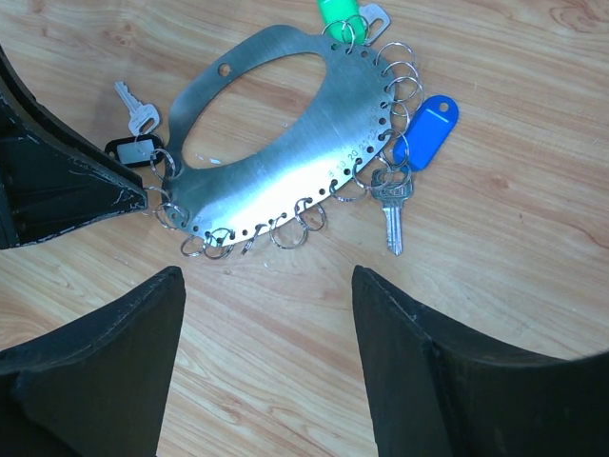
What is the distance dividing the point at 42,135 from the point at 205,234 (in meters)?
0.115

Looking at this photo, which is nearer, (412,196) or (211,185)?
(412,196)

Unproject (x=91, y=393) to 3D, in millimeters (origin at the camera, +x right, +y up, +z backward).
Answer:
(-39, -30, -71)

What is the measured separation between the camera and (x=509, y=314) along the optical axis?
24.1 cm

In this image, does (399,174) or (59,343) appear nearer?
(59,343)

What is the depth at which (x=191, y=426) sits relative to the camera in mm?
279

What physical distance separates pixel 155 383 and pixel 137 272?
0.644ft

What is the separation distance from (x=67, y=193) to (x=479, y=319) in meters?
0.247

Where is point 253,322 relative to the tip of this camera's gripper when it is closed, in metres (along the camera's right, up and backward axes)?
(-0.015, -0.045, -0.122)

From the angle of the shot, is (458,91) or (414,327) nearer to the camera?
(414,327)

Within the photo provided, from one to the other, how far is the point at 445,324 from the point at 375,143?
17.5 centimetres

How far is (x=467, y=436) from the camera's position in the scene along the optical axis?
0.066m

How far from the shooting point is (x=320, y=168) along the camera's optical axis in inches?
10.21

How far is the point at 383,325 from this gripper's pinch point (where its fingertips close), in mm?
58

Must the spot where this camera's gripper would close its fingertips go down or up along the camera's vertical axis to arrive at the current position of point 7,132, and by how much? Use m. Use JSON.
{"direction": "up", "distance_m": 0.064}

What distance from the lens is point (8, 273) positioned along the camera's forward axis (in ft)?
1.020

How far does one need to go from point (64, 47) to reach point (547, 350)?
0.390m

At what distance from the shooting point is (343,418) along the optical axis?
258 mm

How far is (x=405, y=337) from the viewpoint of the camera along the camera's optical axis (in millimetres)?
90

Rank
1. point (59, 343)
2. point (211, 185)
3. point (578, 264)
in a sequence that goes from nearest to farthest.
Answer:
point (59, 343), point (578, 264), point (211, 185)

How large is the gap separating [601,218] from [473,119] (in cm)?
8.5

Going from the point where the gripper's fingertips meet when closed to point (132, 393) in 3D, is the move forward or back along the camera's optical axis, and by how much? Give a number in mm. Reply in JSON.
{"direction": "back", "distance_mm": 57}

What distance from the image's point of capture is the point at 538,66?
0.239 metres

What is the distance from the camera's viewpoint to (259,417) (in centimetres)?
26.9

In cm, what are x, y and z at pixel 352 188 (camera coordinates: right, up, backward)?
(2.9, 2.5, -25.8)

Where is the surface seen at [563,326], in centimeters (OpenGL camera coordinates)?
(14.1, -5.3, -23.6)

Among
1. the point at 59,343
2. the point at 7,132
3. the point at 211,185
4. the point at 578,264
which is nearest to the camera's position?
the point at 59,343
